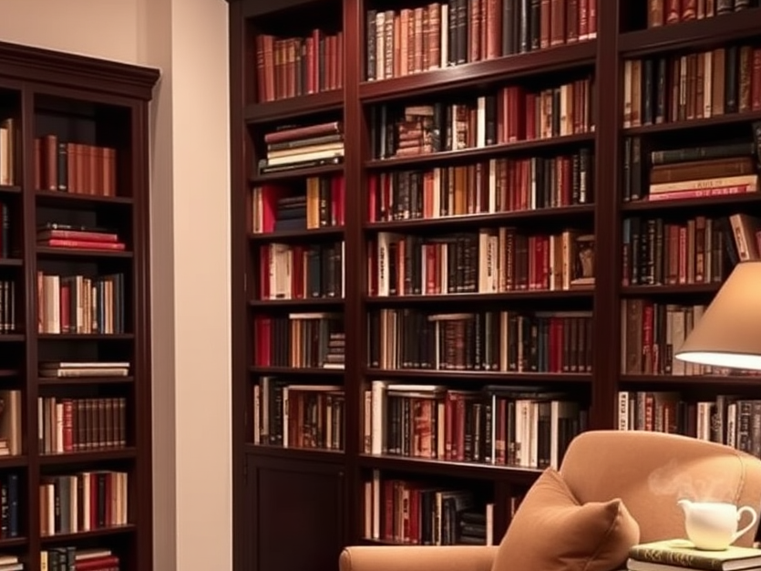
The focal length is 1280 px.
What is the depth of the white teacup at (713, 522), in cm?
274.4
